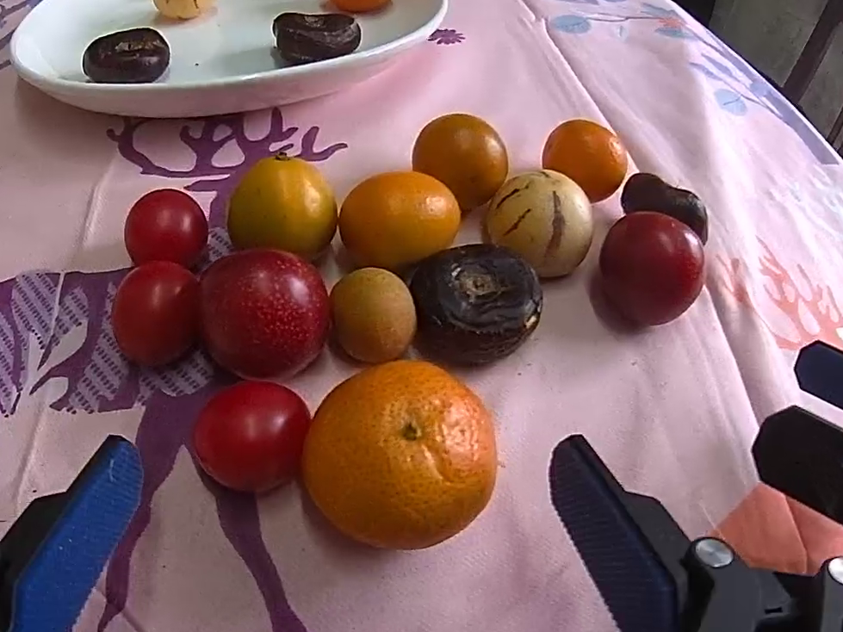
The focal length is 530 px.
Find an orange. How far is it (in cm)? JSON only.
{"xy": [401, 463], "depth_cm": 10.6}
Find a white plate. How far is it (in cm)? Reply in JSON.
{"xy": [224, 63], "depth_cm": 25.6}
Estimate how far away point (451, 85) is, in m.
0.26
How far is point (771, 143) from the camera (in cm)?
25.7
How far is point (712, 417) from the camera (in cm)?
15.0
